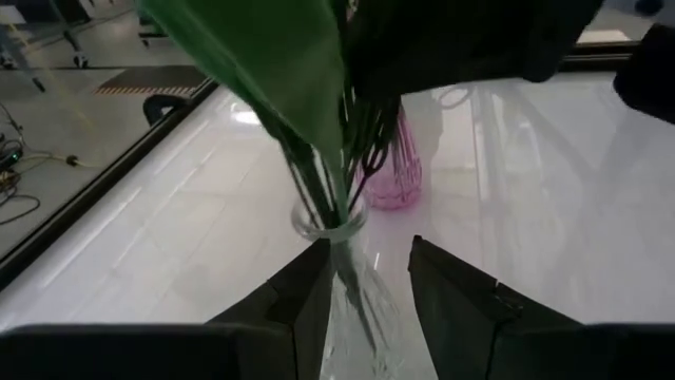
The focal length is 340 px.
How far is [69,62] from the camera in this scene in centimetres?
401.6

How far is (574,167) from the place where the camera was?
39.2 cm

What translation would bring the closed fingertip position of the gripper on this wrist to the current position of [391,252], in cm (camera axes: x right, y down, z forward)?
(3.9, 3.7, 21.8)

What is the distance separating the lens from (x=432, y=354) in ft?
0.282

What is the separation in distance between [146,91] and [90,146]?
963 millimetres

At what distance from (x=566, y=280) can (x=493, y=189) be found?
12.2 cm

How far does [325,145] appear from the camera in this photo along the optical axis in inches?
3.64

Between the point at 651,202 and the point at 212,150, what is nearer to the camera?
the point at 651,202

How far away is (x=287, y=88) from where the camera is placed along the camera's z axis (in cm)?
7.2

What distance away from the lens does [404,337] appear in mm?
264

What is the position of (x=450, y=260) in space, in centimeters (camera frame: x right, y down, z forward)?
(2.9, 1.7, 8.8)

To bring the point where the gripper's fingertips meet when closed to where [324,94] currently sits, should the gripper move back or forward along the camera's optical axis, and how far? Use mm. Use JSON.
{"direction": "back", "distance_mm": 28}

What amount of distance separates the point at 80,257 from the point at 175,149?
0.203 m

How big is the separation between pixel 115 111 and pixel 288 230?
131.91 inches

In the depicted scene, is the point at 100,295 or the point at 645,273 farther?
the point at 100,295

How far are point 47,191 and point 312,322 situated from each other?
2.708 meters

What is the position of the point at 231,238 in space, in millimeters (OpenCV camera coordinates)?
(-116, 47, 365)

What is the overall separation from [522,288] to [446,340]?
251 mm

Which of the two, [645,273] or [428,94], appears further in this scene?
[428,94]

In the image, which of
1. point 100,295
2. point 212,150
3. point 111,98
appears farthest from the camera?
point 111,98

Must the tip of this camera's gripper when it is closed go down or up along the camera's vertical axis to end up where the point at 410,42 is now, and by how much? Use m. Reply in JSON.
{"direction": "up", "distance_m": 0.059}

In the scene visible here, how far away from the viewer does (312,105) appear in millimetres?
80

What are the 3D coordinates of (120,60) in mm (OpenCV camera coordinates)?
(-2598, -1578, 4001)

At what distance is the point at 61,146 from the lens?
255.4cm

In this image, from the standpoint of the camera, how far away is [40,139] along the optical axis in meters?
2.671

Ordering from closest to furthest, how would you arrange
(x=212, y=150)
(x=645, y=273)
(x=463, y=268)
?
1. (x=463, y=268)
2. (x=645, y=273)
3. (x=212, y=150)

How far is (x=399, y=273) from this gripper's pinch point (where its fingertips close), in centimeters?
21.1
